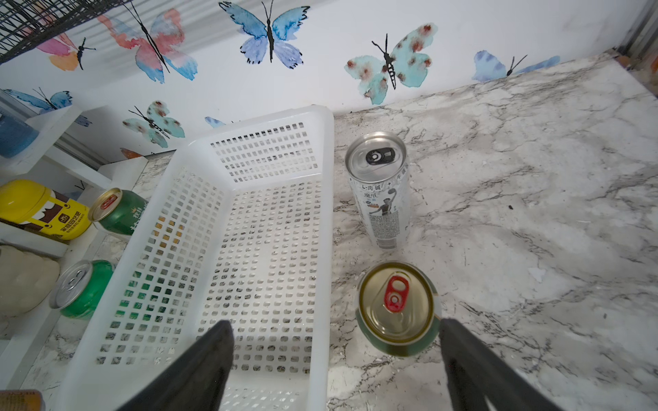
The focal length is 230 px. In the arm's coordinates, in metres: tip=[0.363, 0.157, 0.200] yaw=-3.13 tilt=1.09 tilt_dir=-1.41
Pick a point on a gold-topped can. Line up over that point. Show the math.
Gold-topped can: at (398, 311)
Going straight down, the gripper lands at: (379, 361)
Offset right in the image ≈ 0.027 m
Offset up in the image ≈ 0.023 m
Image right, in the arm's axes = (cos(yaw), sin(yaw)) = (cos(-3.13), sin(-3.13)) = (-1.000, -0.012)
Image up, in the arm's axes = (-sin(yaw), cos(yaw)) = (0.012, -1.000)
Move = offset right × image right + offset up × image up = 0.027 × (-1.000, -0.012) + 0.023 × (0.012, -1.000) = (-0.027, -0.023) m
Goal = tip + move = (0.363, 0.157) + (-0.027, -0.023) = (0.336, 0.134) m
Distance to move = √((-0.027)² + (-0.023)²) = 0.035 m
Lined up before the move (within 0.02 m)? 0.035 ≥ 0.02, so no
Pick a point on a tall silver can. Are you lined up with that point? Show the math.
Tall silver can: at (375, 157)
Going straight down, the gripper lands at: (379, 361)
Offset right in the image ≈ 0.027 m
Offset up in the image ≈ 0.133 m
Image right, in the arm's axes = (cos(yaw), sin(yaw)) = (cos(-3.13), sin(-3.13)) = (-1.000, -0.012)
Image up, in the arm's axes = (-sin(yaw), cos(yaw)) = (0.012, -1.000)
Move = offset right × image right + offset up × image up = 0.027 × (-1.000, -0.012) + 0.133 × (0.012, -1.000) = (-0.025, -0.133) m
Goal = tip + move = (0.363, 0.157) + (-0.025, -0.133) = (0.338, 0.024) m
Distance to move = √((-0.025)² + (-0.133)²) = 0.135 m
Lined up (within 0.02 m)? 0.135 ≥ 0.02, so no
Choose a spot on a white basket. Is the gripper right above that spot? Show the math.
White basket: at (227, 253)
Going straight down, the gripper lands at: (379, 361)
Offset right in the image ≈ -0.222 m
Offset up in the image ≈ 0.135 m
Image right, in the arm's axes = (cos(yaw), sin(yaw)) = (cos(-3.13), sin(-3.13)) = (-1.000, -0.012)
Image up, in the arm's axes = (-sin(yaw), cos(yaw)) = (0.012, -1.000)
Move = offset right × image right + offset up × image up = -0.222 × (-1.000, -0.012) + 0.135 × (0.012, -1.000) = (0.224, -0.132) m
Goal = tip + move = (0.363, 0.157) + (0.224, -0.132) = (0.587, 0.025) m
Distance to move = √(0.224² + (-0.132)²) = 0.260 m
Lined up (within 0.02 m)? 0.260 ≥ 0.02, so no
